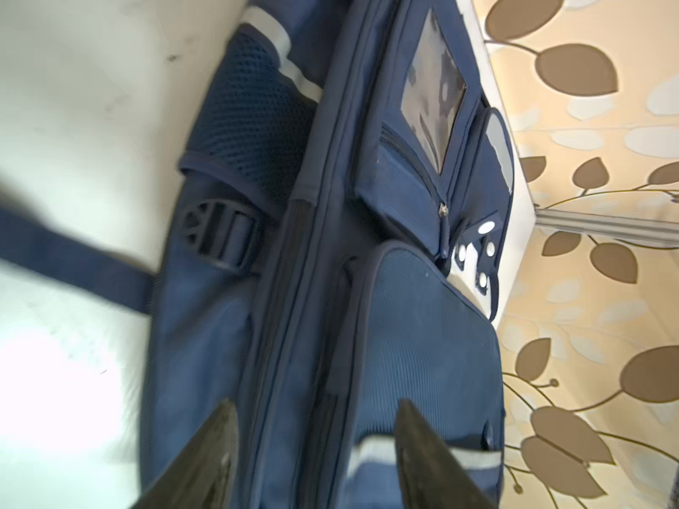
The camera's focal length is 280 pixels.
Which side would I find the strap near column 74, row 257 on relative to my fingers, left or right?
Left.
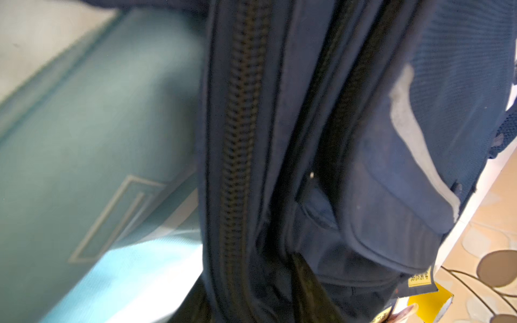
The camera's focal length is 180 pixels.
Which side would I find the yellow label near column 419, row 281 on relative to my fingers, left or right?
Right.
